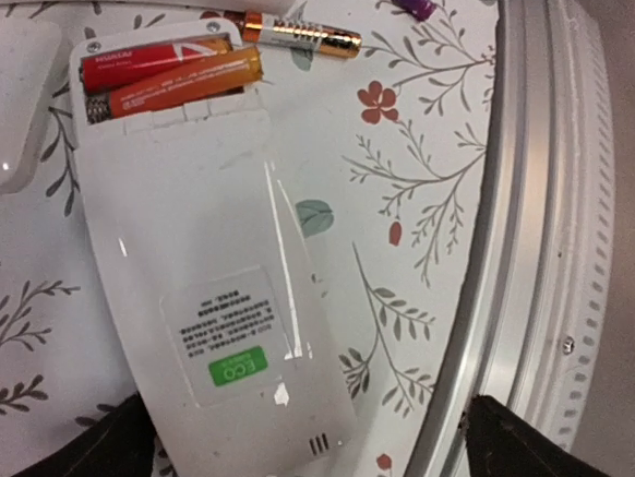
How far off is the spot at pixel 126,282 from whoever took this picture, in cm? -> 8.1 cm
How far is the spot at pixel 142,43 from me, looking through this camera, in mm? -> 89 mm
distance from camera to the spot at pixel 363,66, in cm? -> 13.1 cm
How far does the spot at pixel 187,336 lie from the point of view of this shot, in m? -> 0.086 m
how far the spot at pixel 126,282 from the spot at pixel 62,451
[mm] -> 43 mm
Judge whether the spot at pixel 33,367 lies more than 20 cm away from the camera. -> nope
